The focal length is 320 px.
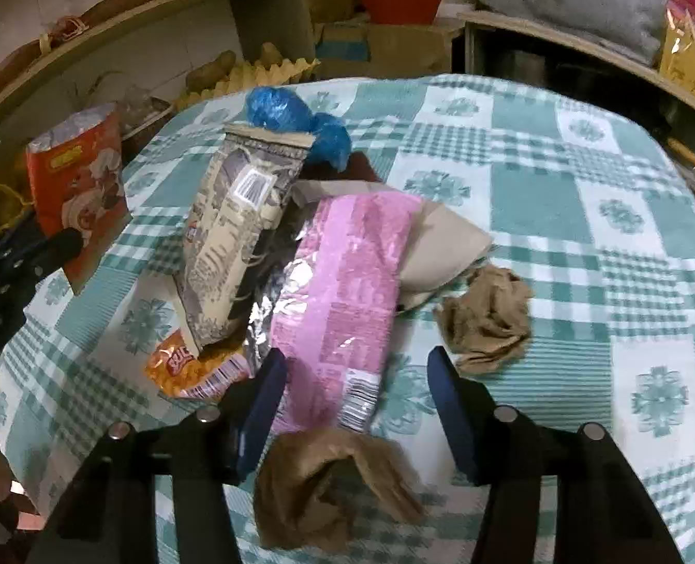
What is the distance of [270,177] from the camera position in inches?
5.15

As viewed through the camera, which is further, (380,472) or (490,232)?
(490,232)

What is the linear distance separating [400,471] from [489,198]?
0.183 metres

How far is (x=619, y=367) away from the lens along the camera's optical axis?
0.391 feet

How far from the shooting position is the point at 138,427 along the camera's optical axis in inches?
5.40

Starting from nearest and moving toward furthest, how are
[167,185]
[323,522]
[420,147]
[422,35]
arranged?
1. [323,522]
2. [420,147]
3. [167,185]
4. [422,35]

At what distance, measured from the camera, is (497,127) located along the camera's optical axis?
265 millimetres

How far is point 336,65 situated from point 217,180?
0.661m

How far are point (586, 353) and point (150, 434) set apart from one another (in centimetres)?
19.0

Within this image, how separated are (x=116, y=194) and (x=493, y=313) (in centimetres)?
22.8

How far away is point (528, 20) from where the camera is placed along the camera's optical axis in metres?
0.483

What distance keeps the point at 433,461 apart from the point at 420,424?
0.060 ft

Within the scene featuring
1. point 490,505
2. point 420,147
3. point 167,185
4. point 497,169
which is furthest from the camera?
point 167,185

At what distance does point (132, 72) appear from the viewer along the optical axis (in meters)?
0.488

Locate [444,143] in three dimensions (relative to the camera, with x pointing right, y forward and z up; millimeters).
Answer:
(86, 253, 122)

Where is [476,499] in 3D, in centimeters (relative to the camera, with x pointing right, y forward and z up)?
(5.3, 10.3, -9.2)

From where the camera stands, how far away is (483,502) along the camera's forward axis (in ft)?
0.333

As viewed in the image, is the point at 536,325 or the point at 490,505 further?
the point at 536,325

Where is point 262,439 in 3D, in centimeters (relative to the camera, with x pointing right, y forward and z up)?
(-2.5, 8.4, -4.6)

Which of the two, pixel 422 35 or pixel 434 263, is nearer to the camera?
pixel 434 263

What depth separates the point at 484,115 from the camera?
0.279 metres

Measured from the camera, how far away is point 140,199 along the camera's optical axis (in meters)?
0.276

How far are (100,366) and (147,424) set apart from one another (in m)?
0.065
